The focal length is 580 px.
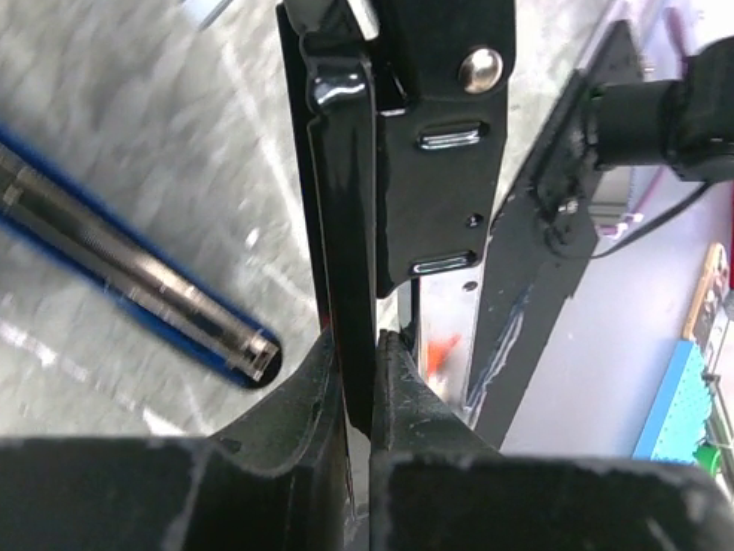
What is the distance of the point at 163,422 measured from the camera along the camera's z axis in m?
0.241

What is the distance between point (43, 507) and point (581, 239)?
476mm

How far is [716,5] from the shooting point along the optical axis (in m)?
0.618

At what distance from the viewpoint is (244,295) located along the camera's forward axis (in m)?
0.262

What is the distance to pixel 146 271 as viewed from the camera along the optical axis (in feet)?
0.665

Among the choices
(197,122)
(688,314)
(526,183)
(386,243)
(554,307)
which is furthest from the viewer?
(688,314)

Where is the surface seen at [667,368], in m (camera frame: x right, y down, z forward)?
(0.348, 0.108, 0.656)

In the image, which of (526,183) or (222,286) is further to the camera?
(526,183)

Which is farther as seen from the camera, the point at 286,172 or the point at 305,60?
the point at 286,172

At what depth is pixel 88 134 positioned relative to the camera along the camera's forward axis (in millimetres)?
211

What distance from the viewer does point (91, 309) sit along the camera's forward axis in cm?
21.8

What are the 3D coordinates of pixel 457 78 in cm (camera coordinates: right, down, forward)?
(1.2, -2.6, 7.6)

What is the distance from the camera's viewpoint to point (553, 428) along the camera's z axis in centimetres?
47.4

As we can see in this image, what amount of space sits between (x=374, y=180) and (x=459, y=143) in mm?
15

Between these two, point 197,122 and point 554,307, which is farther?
point 554,307

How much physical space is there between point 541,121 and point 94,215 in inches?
12.85

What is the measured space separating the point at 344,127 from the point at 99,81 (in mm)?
176

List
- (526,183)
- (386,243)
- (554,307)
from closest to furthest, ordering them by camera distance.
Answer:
(386,243)
(526,183)
(554,307)

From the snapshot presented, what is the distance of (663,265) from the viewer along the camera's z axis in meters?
0.617

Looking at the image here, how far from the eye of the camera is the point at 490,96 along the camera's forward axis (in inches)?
3.11

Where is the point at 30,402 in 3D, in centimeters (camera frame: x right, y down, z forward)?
(-11.7, 4.4, 20.7)

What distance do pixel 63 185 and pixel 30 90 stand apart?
40 millimetres
